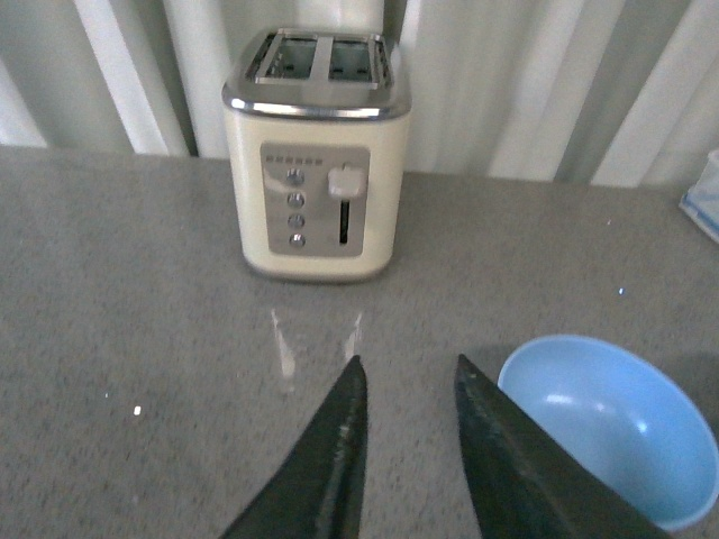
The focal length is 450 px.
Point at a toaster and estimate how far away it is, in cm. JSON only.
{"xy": [338, 146], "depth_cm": 36.8}
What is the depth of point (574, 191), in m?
0.69
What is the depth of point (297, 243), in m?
0.42
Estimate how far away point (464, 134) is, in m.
0.62
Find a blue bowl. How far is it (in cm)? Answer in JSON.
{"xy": [608, 407], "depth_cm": 35.8}
